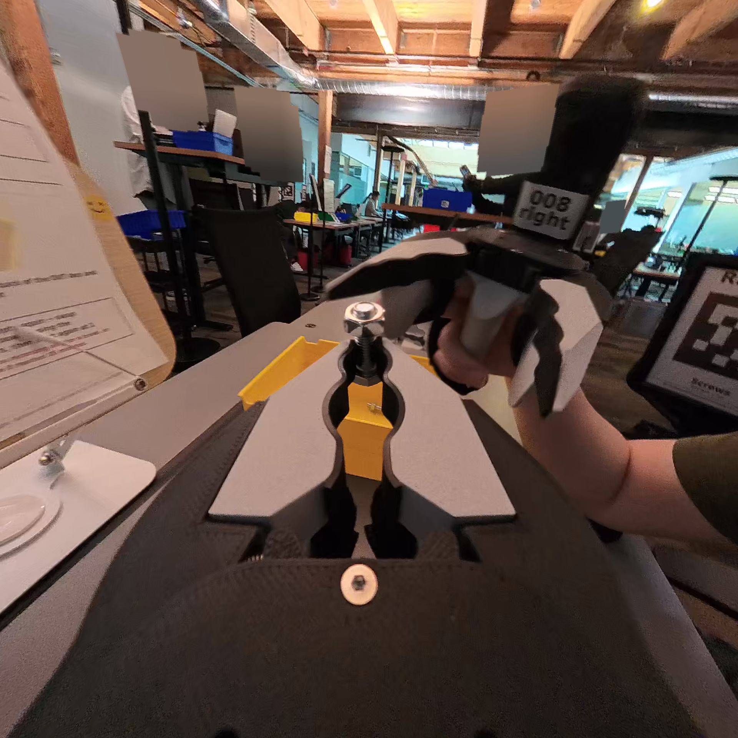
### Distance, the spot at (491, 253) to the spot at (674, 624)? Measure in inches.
About 15.7 inches.

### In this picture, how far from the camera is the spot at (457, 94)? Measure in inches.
About 185.4 inches.

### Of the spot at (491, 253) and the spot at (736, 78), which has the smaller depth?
The spot at (491, 253).

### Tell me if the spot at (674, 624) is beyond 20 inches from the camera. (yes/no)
No.

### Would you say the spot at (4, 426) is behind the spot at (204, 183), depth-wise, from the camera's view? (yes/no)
No.

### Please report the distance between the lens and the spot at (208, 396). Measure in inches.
About 21.4 inches.

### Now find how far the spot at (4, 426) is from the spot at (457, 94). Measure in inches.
About 250.5 inches.

